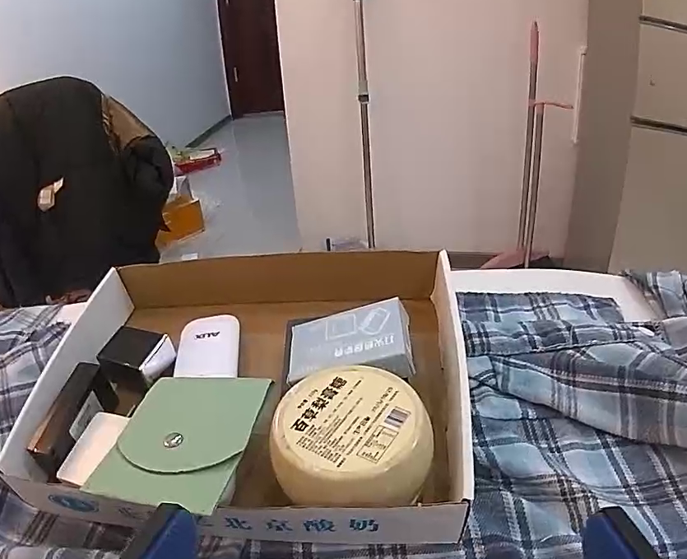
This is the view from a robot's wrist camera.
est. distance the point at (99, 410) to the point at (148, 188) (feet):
3.9
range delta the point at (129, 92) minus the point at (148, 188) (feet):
4.6
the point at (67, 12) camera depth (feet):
6.7
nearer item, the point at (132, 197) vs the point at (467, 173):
point at (132, 197)
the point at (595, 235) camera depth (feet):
4.3
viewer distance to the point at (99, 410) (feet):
0.9
